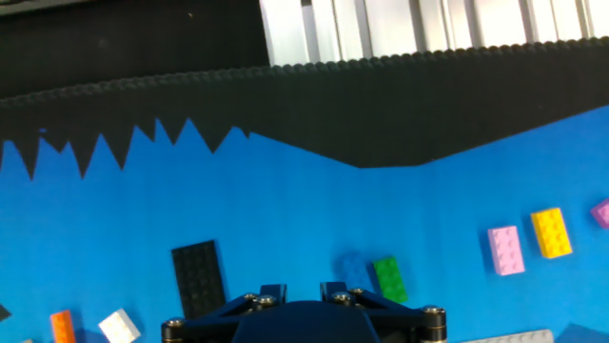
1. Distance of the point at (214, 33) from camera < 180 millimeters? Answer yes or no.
No
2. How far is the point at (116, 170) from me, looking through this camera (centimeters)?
Approximately 32.6 centimeters.
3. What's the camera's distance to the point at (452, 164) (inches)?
It's roughly 12.4 inches from the lens.
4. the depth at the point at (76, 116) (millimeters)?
It's roughly 330 millimeters from the lens.
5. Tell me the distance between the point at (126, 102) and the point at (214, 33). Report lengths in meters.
Roughly 0.085 meters.
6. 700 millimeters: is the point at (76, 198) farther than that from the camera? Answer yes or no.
No
